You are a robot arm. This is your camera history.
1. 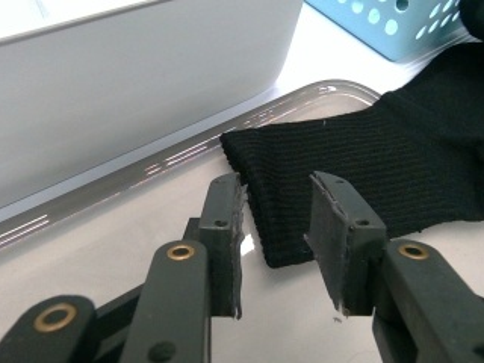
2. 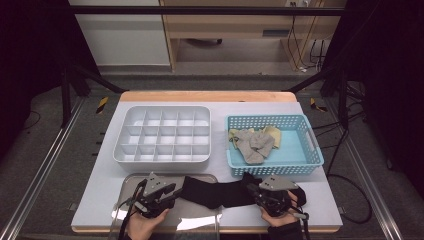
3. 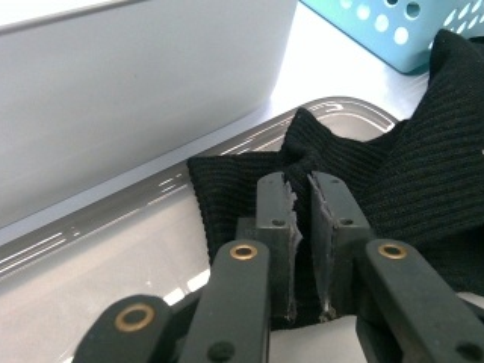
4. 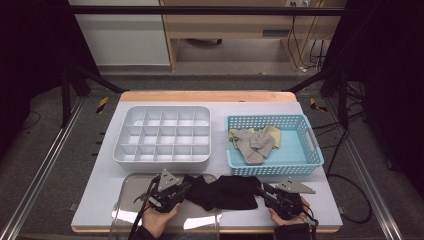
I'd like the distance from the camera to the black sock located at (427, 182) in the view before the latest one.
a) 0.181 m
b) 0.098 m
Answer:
b) 0.098 m
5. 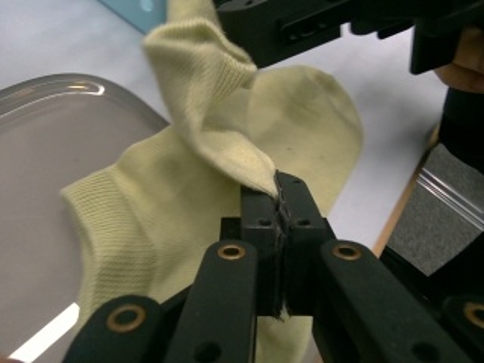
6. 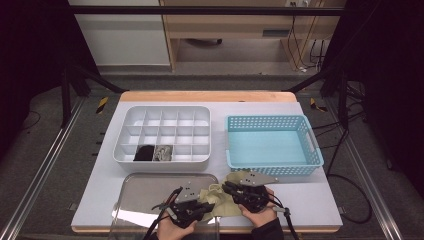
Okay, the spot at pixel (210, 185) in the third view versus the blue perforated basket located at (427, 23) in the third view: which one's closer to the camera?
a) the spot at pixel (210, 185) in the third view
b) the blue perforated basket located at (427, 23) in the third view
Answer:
a) the spot at pixel (210, 185) in the third view
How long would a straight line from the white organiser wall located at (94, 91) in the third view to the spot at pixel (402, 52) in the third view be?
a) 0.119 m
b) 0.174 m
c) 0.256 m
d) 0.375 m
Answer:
b) 0.174 m
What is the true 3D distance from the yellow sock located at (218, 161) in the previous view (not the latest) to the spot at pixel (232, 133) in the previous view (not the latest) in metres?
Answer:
0.013 m.
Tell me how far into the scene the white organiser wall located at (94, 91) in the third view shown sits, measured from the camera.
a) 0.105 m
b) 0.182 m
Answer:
a) 0.105 m
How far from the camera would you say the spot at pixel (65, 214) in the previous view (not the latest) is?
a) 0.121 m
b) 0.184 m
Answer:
a) 0.121 m
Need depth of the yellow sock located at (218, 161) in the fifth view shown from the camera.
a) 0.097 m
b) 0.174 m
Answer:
a) 0.097 m
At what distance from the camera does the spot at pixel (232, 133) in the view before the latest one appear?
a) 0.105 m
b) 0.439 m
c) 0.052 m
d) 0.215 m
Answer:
a) 0.105 m
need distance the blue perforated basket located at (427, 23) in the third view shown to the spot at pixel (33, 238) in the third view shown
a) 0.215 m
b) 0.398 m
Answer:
a) 0.215 m
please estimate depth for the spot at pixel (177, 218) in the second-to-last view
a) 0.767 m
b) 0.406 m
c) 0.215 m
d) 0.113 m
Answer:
d) 0.113 m
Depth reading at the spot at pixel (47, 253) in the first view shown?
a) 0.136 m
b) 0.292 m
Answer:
a) 0.136 m
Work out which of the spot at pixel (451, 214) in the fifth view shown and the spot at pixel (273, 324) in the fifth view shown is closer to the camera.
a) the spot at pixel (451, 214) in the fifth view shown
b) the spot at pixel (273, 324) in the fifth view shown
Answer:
b) the spot at pixel (273, 324) in the fifth view shown
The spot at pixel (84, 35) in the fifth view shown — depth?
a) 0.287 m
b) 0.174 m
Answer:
b) 0.174 m
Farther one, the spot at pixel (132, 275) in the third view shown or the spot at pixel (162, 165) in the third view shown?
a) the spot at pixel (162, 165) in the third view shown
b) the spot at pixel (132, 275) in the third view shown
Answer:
a) the spot at pixel (162, 165) in the third view shown
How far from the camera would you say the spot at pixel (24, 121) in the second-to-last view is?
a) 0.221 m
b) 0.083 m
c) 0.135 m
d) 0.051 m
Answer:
c) 0.135 m
